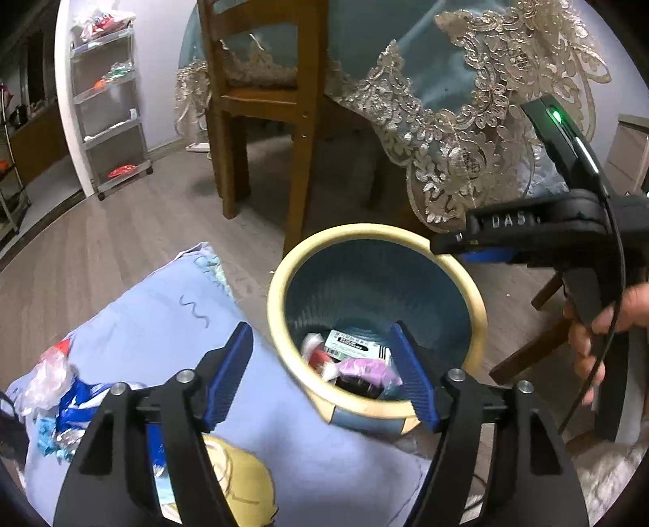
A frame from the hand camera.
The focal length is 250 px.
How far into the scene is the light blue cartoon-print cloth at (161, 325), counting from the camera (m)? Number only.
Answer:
0.249
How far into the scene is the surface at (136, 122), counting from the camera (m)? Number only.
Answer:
0.809
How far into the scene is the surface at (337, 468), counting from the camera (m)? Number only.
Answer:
0.167
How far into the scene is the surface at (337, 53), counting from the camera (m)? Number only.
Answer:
0.300
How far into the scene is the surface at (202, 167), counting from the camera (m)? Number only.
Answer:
1.057
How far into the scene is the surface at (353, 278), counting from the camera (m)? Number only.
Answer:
0.396
